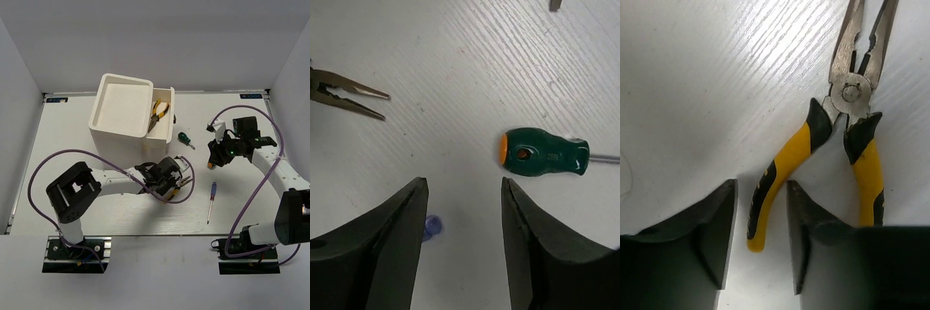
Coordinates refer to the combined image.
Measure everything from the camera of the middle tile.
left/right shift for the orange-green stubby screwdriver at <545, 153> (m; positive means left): -0.050
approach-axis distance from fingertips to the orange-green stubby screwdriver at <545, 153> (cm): 5.4
